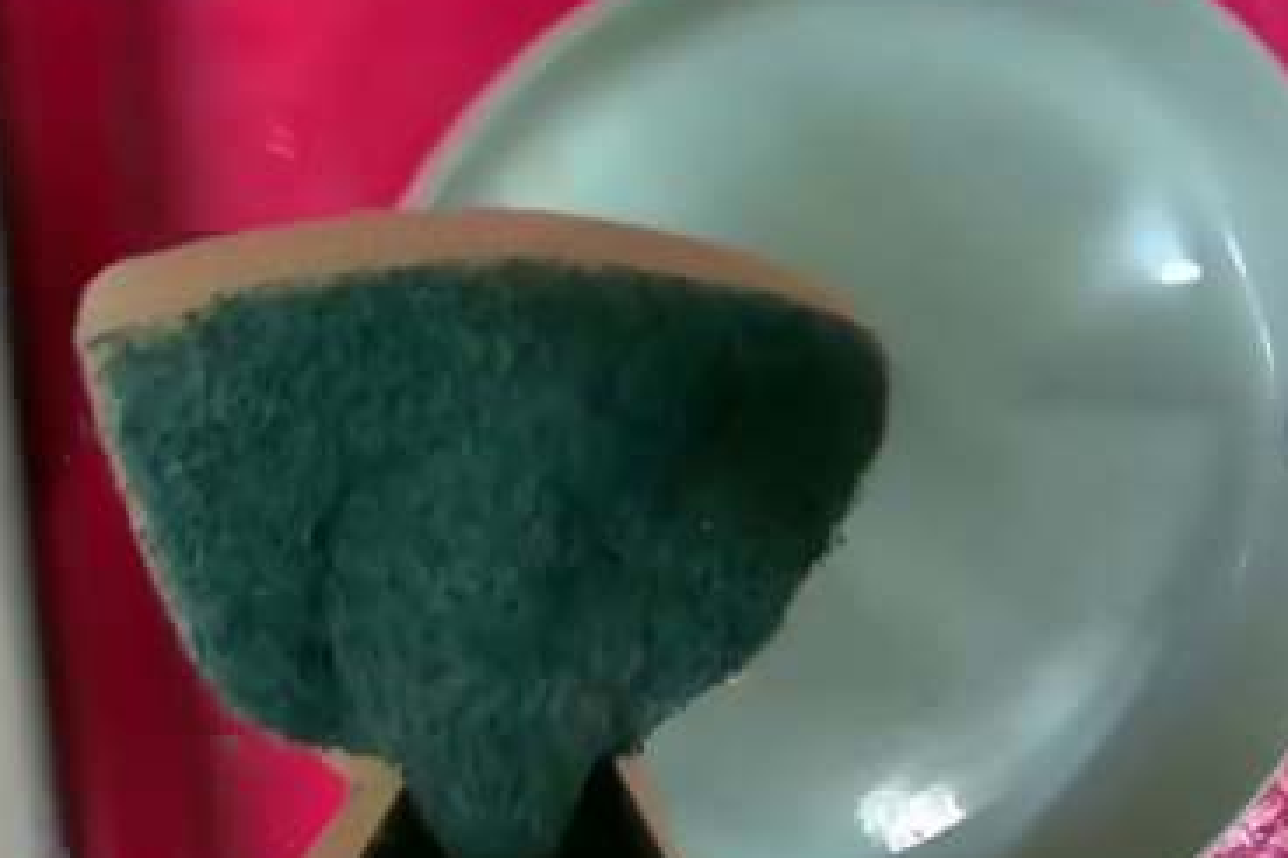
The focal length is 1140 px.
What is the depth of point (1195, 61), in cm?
19.0
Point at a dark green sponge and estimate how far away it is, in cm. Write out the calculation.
Position in the image: (491, 471)
Edges: (227, 298), (749, 658)
Span in pixels = sqrt((749 - 227)**2 + (658 - 298)**2) = 634 px
Real span ~ 5.0 cm
Distance from the camera = focal length * real span / span in pixels = 1140 * 5.0 / 634 = 9.0 cm
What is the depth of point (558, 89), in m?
0.185
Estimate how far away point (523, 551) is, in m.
0.083
